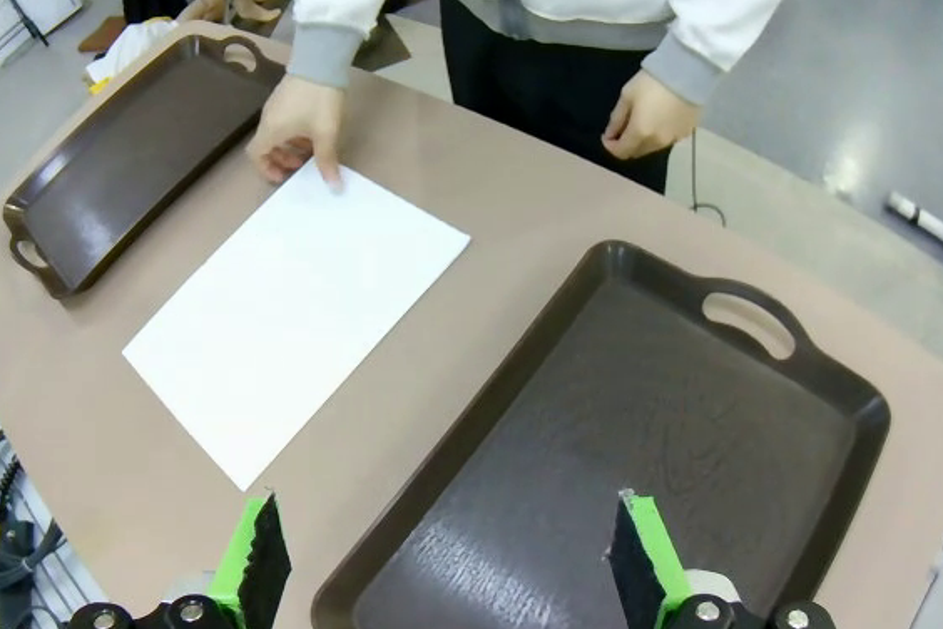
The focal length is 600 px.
[INFO] longest side of the paper seen at <285, 310>: 29.5 cm
[INFO] the dark brown handled tray seen at <474, 598> camera depth: 39.5 cm
[INFO] depth of the paper seen at <285, 310>: 53.6 cm
